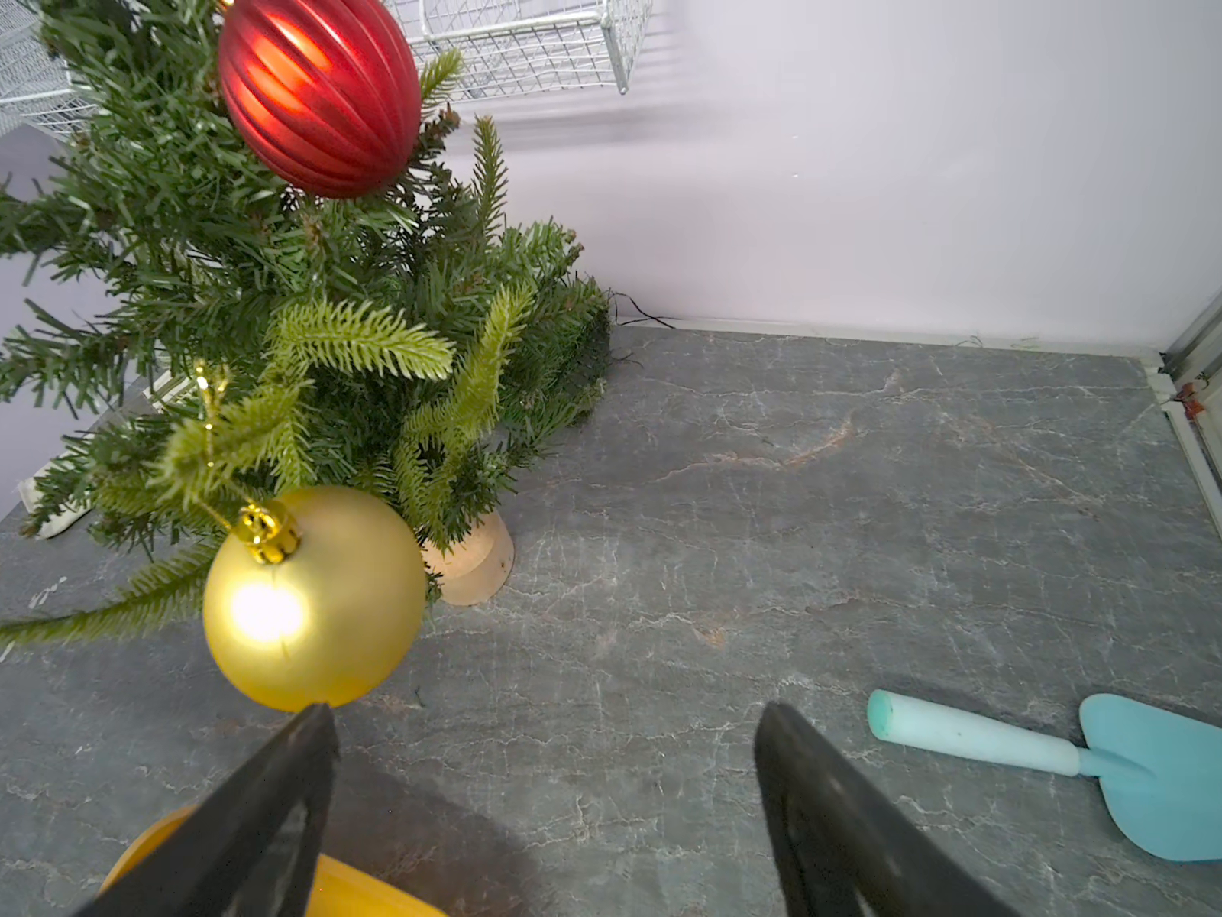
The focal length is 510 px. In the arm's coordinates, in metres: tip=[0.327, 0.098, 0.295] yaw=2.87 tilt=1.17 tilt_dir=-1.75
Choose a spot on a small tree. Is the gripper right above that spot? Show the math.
Small tree: pixel (392, 332)
Going straight down, the gripper lands at: (636, 859)
Offset right in the picture ≈ -0.049 m
Offset up in the picture ≈ 0.109 m
Picture right, in the arm's axes = (cos(yaw), sin(yaw)) = (cos(2.87), sin(2.87)) = (-0.963, 0.268)
Picture up, in the arm's axes = (-sin(yaw), cos(yaw)) = (-0.268, -0.963)
Move = offset right × picture right + offset up × picture up = -0.049 × (-0.963, 0.268) + 0.109 × (-0.268, -0.963) = (0.018, -0.118) m
Target = tip + move = (0.327, 0.098) + (0.018, -0.118) = (0.345, -0.020) m
Length of the move = √(0.018² + (-0.118)²) = 0.119 m
Lined up (within 0.02 m)? 0.119 ≥ 0.02, so no
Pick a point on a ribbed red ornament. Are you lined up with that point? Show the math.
Ribbed red ornament: pixel (315, 62)
Going straight down, the gripper lands at: (636, 859)
Offset right in the picture ≈ -0.049 m
Offset up in the picture ≈ 0.139 m
Picture right, in the arm's axes = (cos(yaw), sin(yaw)) = (cos(2.87), sin(2.87)) = (-0.963, 0.268)
Picture up, in the arm's axes = (-sin(yaw), cos(yaw)) = (-0.268, -0.963)
Move = offset right × picture right + offset up × picture up = -0.049 × (-0.963, 0.268) + 0.139 × (-0.268, -0.963) = (0.010, -0.147) m
Target = tip + move = (0.327, 0.098) + (0.010, -0.147) = (0.337, -0.049) m
Length of the move = √(0.010² + (-0.147)²) = 0.147 m
Lined up (within 0.02 m)? 0.147 ≥ 0.02, so no
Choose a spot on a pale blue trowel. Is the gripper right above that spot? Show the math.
Pale blue trowel: pixel (1145, 740)
Going straight down, the gripper lands at: (636, 859)
Offset right in the picture ≈ 0.292 m
Offset up in the picture ≈ 0.049 m
Picture right, in the arm's axes = (cos(yaw), sin(yaw)) = (cos(2.87), sin(2.87)) = (-0.963, 0.268)
Picture up, in the arm's axes = (-sin(yaw), cos(yaw)) = (-0.268, -0.963)
Move = offset right × picture right + offset up × picture up = 0.292 × (-0.963, 0.268) + 0.049 × (-0.268, -0.963) = (-0.294, 0.031) m
Target = tip + move = (0.327, 0.098) + (-0.294, 0.031) = (0.033, 0.129) m
Length of the move = √((-0.294)² + 0.031²) = 0.296 m
Lined up (within 0.02 m)? 0.296 ≥ 0.02, so no
